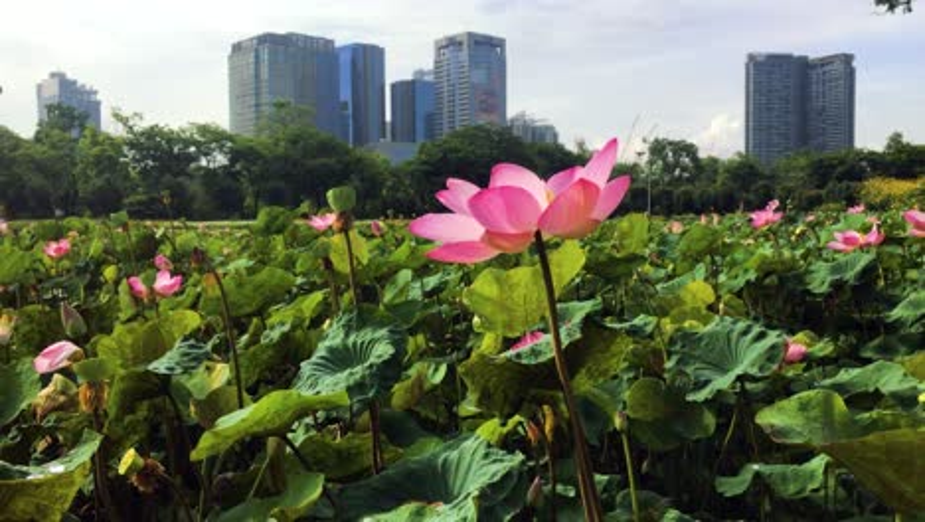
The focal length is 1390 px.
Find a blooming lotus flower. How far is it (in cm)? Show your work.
Location: (520, 208)
Edges: (412, 232), (629, 178)
Apparent span = √((629 − 412)² + (232 − 178)²) = 224 px
Real span ≈ 24.7 cm
Depth = focal length × real span ÷ apparent span = 1390 × 24.7 ÷ 224 = 153.3 cm
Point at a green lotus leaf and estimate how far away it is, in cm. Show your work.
Location: (263, 420)
Edges: (190, 455), (342, 392)
Apparent span = √((342 − 190)² + (455 − 392)²) = 165 px
Real span ≈ 19.2 cm
Depth = focal length × real span ÷ apparent span = 1390 × 19.2 ÷ 165 = 161.7 cm
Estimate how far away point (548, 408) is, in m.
1.734
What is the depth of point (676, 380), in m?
2.007
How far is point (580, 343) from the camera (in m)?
1.765
